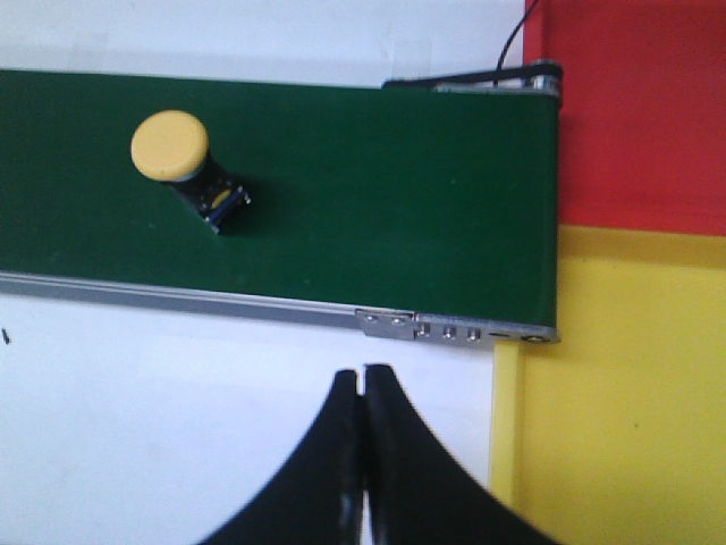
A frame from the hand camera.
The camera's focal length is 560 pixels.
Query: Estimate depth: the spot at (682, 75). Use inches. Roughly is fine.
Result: 17 in
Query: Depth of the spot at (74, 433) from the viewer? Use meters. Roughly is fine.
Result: 0.37 m
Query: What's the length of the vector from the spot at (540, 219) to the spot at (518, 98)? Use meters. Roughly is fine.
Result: 0.08 m
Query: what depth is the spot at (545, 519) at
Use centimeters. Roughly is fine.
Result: 33 cm
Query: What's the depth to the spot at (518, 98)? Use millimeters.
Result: 349 mm
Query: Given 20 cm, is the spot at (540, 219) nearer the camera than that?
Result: Nope
